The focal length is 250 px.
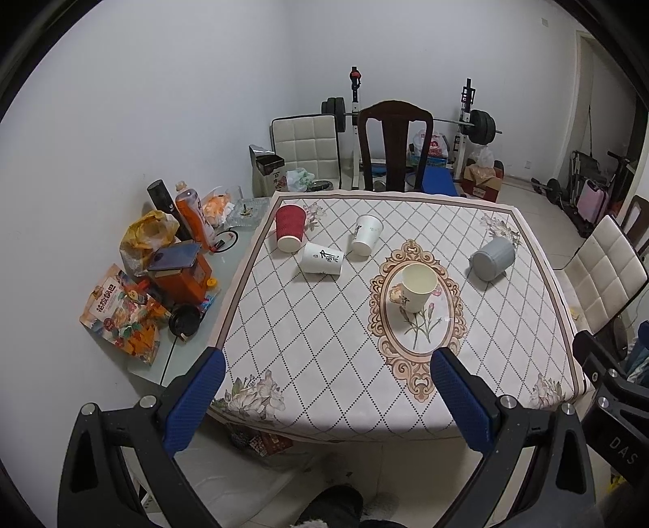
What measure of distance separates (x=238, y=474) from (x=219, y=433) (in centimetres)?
17.5

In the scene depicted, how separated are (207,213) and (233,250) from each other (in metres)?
0.18

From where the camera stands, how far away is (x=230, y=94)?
0.82m

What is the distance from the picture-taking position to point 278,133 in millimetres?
1321

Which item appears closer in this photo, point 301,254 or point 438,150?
point 301,254

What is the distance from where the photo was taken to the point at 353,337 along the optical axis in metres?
0.48

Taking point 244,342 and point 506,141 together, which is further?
point 506,141

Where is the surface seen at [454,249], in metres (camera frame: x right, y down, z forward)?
(0.339, -0.068, 0.597)

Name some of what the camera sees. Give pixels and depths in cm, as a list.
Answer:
- plain white cup (366, 234): 58.0 cm
- table (324, 414): 38.3 cm
- red cup (290, 228): 61.3 cm
- white printed cup (322, 260): 54.2 cm
- grey cup (492, 258): 47.2 cm

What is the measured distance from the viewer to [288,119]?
1260 millimetres

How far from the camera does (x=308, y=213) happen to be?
29.39 inches

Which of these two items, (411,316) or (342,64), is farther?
(342,64)

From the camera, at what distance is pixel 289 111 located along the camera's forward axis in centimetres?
159.0

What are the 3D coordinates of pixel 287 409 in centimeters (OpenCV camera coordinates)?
(-6.9, 23.6, 39.3)

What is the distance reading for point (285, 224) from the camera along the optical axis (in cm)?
61.8

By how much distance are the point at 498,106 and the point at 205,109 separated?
8.209 ft

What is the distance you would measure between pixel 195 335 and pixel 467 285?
645 millimetres

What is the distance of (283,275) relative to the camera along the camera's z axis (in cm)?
59.6
